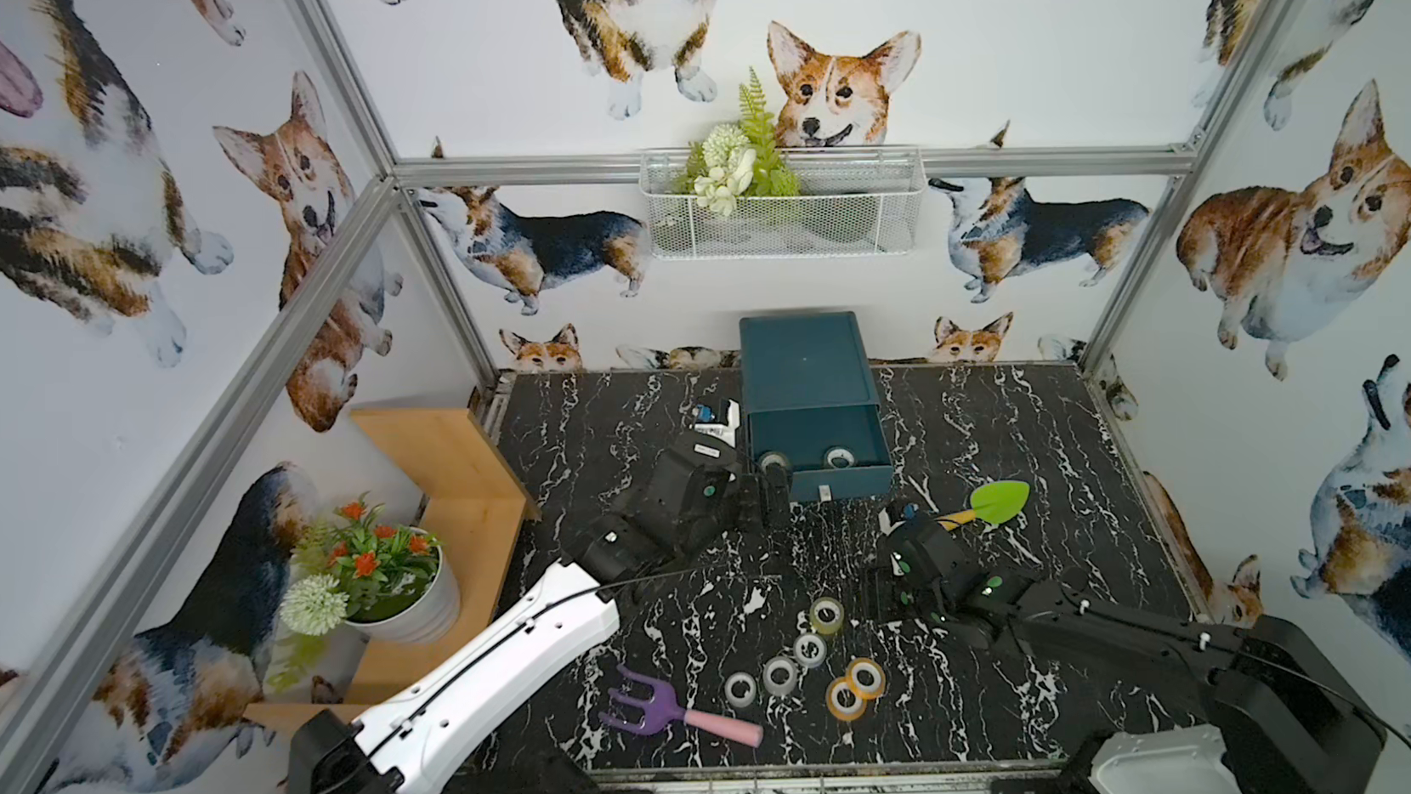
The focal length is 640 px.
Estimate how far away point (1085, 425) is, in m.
1.156
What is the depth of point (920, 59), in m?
0.862
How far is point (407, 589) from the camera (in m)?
0.782
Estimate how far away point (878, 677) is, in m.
0.856
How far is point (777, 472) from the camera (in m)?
0.675
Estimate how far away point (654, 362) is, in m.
1.268
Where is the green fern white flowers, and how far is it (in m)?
(730, 163), 0.809 m
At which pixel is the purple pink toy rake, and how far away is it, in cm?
(658, 711), 83.8 cm
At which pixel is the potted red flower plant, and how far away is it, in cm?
(399, 586), 78.1 cm
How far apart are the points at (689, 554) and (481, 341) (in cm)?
81.9
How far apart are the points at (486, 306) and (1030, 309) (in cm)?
99.6
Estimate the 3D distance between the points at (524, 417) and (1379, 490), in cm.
122.5
